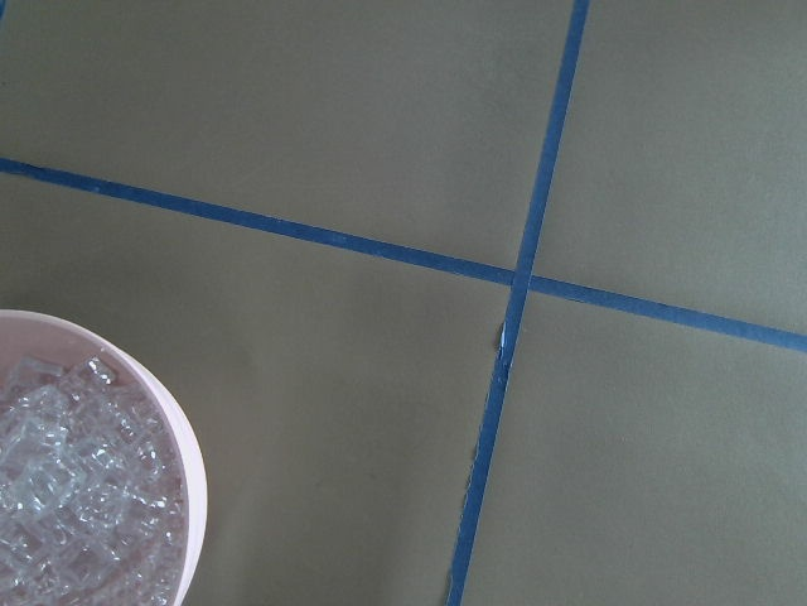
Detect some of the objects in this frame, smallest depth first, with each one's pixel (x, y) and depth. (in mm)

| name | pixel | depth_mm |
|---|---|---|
| pink bowl | [44, 337] | 310 |
| clear plastic piece | [93, 510] | 312 |

